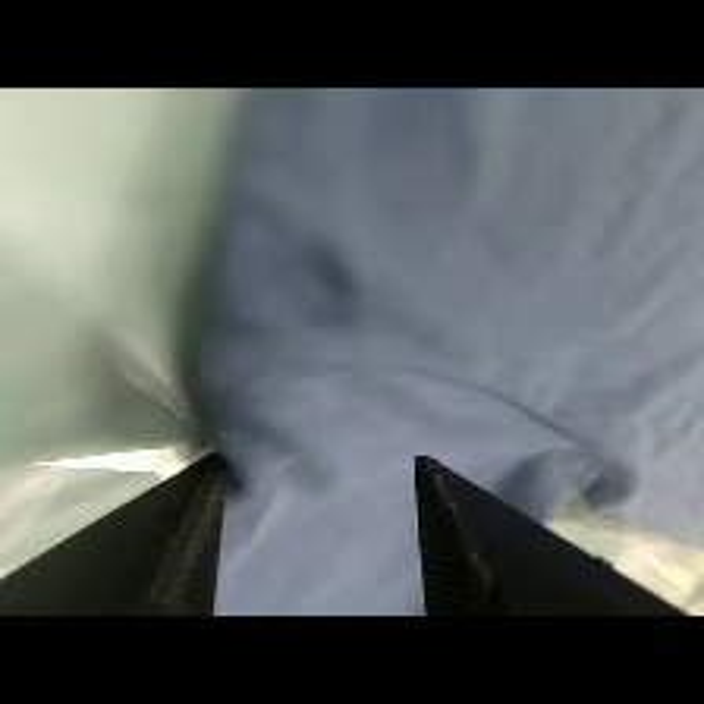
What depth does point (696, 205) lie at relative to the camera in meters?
0.234

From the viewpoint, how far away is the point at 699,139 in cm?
21.3
